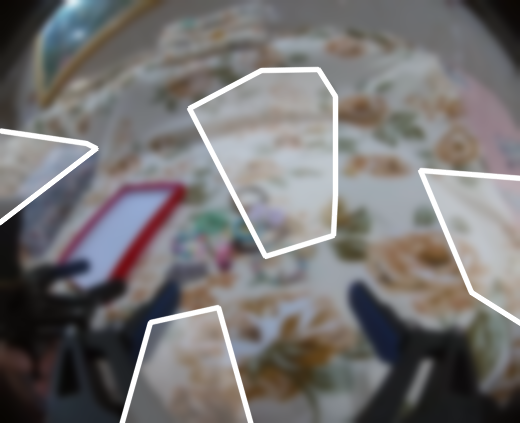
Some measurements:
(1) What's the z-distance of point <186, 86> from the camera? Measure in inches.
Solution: 21.1 in
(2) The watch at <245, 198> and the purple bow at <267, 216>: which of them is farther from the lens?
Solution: the watch
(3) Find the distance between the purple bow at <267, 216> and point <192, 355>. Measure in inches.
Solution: 7.7 in
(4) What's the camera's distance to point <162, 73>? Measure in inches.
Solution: 20.1 in
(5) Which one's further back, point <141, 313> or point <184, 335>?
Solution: point <184, 335>
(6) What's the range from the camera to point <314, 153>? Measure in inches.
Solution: 17.4 in
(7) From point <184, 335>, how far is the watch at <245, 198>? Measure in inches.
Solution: 9.7 in
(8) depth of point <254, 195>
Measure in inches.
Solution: 13.9 in
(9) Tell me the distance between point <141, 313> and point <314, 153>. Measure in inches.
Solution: 18.1 in
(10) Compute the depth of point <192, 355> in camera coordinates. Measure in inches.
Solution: 5.7 in
